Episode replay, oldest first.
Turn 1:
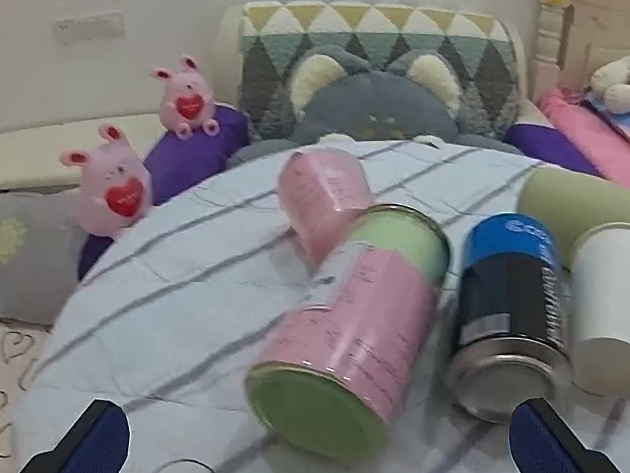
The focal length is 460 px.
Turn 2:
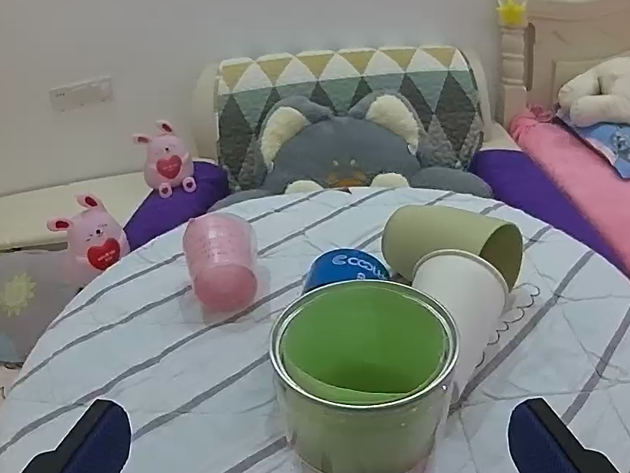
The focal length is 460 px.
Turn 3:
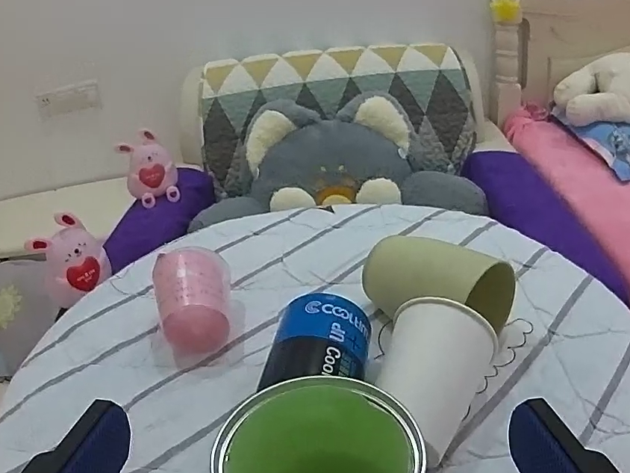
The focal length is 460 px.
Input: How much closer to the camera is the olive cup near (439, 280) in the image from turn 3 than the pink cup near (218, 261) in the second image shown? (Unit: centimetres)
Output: 6.3 centimetres.
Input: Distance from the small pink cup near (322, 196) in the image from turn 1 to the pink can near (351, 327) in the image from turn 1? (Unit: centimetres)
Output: 12.8 centimetres.
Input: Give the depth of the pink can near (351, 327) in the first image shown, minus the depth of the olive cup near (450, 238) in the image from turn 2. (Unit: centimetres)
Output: -14.5 centimetres.
